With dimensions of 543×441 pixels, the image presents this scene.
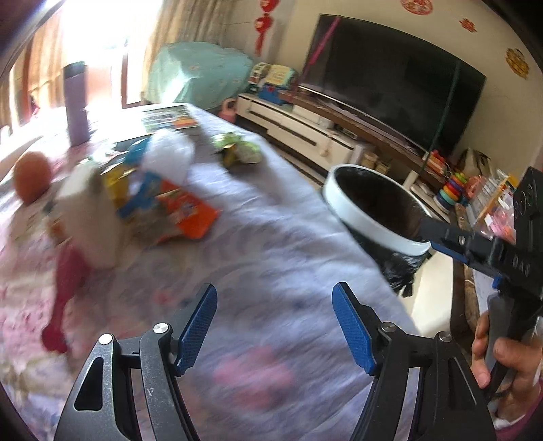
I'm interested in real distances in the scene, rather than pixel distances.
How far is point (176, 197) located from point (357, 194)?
0.35 metres

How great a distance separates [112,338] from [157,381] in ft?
0.12

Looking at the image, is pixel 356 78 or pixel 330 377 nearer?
pixel 330 377

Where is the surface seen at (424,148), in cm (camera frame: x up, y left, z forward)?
(52.0, -91.1, 96.7)

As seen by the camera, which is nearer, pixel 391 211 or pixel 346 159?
pixel 391 211

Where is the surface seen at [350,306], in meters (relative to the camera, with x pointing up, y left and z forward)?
(-0.034, -0.036, 0.093)

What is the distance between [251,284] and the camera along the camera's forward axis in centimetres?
19.6

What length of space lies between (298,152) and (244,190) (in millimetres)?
1280

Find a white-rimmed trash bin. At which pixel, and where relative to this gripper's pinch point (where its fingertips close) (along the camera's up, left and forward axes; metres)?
(367, 217), offset (0.058, -0.125, 0.137)

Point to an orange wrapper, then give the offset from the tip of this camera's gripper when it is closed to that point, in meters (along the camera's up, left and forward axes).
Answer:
(183, 210), offset (0.061, 0.100, 0.088)

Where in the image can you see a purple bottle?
(76, 102)

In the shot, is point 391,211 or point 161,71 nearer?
point 391,211

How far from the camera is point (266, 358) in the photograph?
0.497 feet

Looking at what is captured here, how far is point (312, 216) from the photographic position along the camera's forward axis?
0.28m

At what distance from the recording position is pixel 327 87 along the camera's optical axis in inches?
48.67

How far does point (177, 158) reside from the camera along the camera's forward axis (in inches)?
8.77

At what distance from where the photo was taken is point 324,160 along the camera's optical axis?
1305mm

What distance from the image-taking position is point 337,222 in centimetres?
28.2

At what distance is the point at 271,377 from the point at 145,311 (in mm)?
120

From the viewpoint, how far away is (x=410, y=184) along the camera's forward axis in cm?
102.1

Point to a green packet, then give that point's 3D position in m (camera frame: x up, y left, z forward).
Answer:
[238, 149], at (0.133, 0.057, 0.312)

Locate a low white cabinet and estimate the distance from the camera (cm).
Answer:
(305,129), 129.3 cm

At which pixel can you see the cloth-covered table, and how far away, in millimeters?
[265,244], 231 millimeters
